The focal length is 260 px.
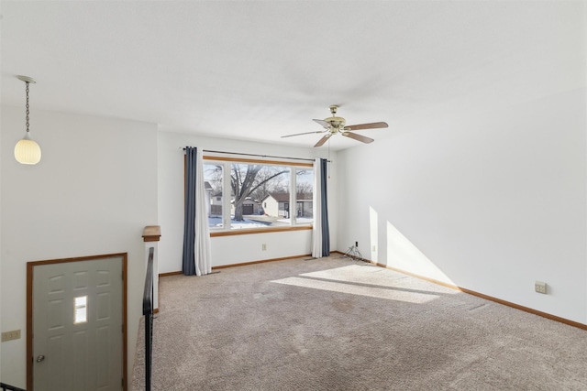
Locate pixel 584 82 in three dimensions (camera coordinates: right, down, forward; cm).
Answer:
(292, -113, 265)

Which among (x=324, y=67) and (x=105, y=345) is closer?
(x=324, y=67)

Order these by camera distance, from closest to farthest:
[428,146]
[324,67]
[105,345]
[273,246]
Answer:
[324,67], [105,345], [428,146], [273,246]

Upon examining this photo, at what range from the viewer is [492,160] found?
348 cm

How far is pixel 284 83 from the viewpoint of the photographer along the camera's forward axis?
2629 millimetres

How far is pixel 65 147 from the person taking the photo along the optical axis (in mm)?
3463

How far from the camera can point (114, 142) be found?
12.2ft

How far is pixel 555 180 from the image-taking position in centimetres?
294

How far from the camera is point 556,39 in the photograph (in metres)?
1.94

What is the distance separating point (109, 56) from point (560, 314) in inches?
201

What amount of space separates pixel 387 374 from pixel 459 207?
2750mm

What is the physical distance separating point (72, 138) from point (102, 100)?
93 centimetres

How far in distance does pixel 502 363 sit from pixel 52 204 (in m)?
5.16

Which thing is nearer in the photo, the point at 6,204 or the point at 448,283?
the point at 6,204

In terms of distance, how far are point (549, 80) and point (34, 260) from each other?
240 inches

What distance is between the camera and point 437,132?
4.16 meters

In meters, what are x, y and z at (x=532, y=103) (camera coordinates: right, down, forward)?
(2.82, -1.08, 3.12)

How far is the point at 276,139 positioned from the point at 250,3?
12.0 ft

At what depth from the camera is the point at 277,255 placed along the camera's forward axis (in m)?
5.72

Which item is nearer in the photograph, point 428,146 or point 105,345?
point 105,345

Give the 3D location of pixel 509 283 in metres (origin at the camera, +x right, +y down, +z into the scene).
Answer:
(2.73, 1.11, 3.34)

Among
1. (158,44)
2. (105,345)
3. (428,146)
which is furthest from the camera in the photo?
(428,146)

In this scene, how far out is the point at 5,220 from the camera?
3164 mm
